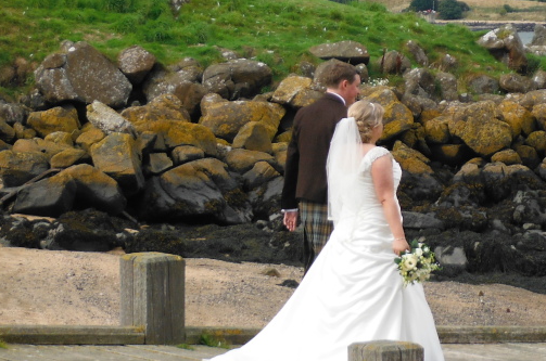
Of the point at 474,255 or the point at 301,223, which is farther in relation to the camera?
the point at 474,255

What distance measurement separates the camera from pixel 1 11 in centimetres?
3285

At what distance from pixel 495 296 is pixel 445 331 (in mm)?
8550

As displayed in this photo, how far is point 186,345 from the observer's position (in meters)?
9.92

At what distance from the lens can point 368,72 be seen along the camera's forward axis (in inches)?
1273

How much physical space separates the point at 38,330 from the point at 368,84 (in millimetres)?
21974

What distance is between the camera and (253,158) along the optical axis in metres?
24.3

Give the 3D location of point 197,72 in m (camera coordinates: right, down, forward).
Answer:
(-2.01, -2.88, 29.83)

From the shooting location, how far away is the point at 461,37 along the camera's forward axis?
123 feet

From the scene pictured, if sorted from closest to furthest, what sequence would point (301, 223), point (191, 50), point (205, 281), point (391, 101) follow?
point (301, 223) < point (205, 281) < point (391, 101) < point (191, 50)

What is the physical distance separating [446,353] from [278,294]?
805cm

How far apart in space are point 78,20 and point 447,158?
43.3 feet

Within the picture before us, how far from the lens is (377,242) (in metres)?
8.97

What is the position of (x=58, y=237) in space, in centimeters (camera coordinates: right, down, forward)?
(-378, 101, 1982)

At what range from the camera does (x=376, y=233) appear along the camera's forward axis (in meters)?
9.00

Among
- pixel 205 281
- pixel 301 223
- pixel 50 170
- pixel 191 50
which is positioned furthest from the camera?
pixel 191 50

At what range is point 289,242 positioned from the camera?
21.3 metres

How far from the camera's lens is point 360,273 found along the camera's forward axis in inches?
352

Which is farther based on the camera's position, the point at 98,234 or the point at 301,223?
the point at 98,234

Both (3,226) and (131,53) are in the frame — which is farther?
(131,53)

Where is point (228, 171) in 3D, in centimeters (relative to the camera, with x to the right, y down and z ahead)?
(-94, -18, 2382)

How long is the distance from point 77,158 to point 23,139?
309 cm

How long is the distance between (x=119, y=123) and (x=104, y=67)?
15.0 ft
